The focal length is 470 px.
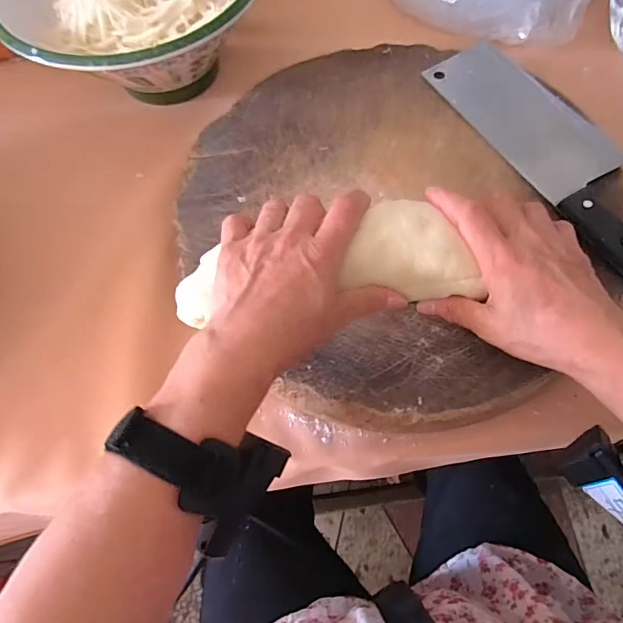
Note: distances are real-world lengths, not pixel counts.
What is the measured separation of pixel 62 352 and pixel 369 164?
0.976 ft

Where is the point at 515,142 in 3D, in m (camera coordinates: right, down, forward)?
(0.175, -0.140, 0.389)

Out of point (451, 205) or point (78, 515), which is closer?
point (78, 515)

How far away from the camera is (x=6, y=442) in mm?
383

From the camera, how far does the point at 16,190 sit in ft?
1.540

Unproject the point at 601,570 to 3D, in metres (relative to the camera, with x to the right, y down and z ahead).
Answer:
(0.586, 0.522, 0.833)

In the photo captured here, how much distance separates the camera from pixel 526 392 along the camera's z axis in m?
0.295

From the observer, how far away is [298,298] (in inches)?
10.75

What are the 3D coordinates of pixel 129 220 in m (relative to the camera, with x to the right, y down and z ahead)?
(-0.157, -0.078, 0.446)

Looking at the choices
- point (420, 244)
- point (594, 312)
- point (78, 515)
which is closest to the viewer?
point (78, 515)

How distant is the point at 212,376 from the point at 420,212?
0.168 meters

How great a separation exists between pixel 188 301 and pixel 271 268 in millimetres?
79

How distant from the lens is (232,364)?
24.9 centimetres

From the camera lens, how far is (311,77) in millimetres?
450

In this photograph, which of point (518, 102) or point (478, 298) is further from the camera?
point (518, 102)

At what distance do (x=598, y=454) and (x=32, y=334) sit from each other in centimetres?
43.7

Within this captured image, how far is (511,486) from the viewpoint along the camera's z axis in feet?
1.634

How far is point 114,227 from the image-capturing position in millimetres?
445

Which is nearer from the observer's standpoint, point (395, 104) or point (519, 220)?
point (519, 220)

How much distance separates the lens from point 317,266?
280 millimetres

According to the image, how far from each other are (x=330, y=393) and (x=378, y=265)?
9.1 centimetres

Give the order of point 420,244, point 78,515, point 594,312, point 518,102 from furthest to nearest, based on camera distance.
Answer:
point 518,102
point 420,244
point 594,312
point 78,515

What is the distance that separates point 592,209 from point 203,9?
364 millimetres
